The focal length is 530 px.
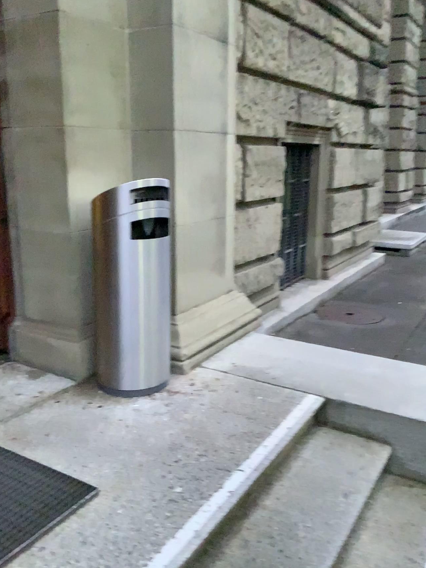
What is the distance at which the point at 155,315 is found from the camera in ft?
8.43

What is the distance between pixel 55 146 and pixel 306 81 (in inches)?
121

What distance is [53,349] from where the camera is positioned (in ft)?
9.17

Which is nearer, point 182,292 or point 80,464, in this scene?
point 80,464

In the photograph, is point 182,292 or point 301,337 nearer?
point 182,292

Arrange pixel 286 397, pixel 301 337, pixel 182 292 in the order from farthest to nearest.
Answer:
pixel 301 337 → pixel 182 292 → pixel 286 397

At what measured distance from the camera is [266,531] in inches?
75.6

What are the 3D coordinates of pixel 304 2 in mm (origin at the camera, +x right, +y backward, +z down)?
(844, -4802, -2613)

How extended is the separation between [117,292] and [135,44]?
1331 mm

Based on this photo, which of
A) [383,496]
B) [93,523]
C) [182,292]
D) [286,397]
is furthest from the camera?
[182,292]

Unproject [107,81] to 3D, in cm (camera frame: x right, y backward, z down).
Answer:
(-54, -266, -103)

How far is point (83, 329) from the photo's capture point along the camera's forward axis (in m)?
2.73

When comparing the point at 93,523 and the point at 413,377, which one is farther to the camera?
the point at 413,377

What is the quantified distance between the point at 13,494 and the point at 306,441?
1.29 meters

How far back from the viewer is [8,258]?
2.96m

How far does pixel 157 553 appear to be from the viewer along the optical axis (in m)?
1.61

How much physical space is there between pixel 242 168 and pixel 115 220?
1.88 metres

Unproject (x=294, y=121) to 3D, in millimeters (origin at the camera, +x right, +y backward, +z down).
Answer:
(732, -4711, -1467)

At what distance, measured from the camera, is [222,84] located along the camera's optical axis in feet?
10.0

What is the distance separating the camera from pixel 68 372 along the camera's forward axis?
2.74m

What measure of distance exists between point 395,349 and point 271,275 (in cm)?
125

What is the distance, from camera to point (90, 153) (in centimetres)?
266

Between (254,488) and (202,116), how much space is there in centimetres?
193
